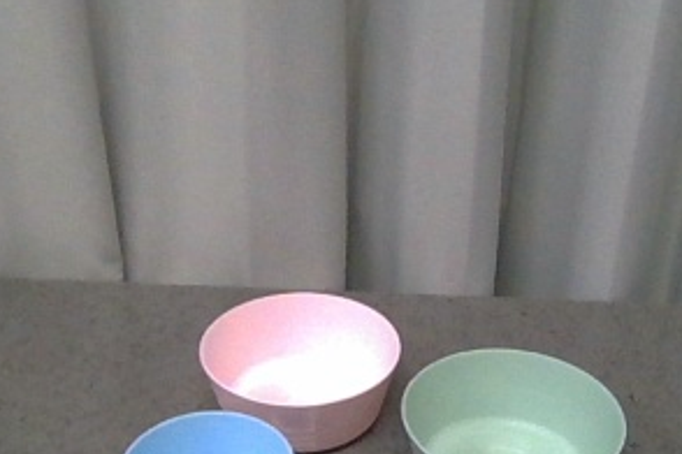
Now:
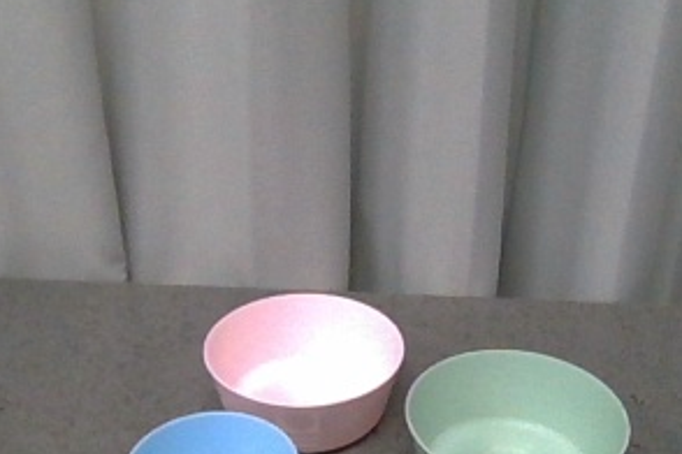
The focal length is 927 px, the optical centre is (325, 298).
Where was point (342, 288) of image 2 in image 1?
[338, 287]
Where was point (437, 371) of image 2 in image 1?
[433, 370]
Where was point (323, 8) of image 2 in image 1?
[319, 7]
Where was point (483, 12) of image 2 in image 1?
[479, 11]
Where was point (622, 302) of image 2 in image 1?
[619, 301]
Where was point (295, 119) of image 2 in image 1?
[292, 118]
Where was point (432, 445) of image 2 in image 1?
[428, 445]
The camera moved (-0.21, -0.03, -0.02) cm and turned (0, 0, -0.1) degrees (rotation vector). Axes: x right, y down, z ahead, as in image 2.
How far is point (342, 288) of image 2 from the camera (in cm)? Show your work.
In image 1: (338, 287)
Lens distortion: small
Corrected for the turn = (338, 287) rotated by (0, 0, 0.1) degrees = (338, 287)
Shift in x = 338 - 342 = -4 px, too small to triangulate
Depth by eye ≈ 72.2 cm
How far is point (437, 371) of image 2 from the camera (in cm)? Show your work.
In image 1: (433, 370)
Lens distortion: small
Corrected for the turn = (433, 370) rotated by (0, 0, 0.1) degrees = (433, 370)
Shift in x = 433 - 437 = -4 px, too small to triangulate
Depth by eye ≈ 53.2 cm
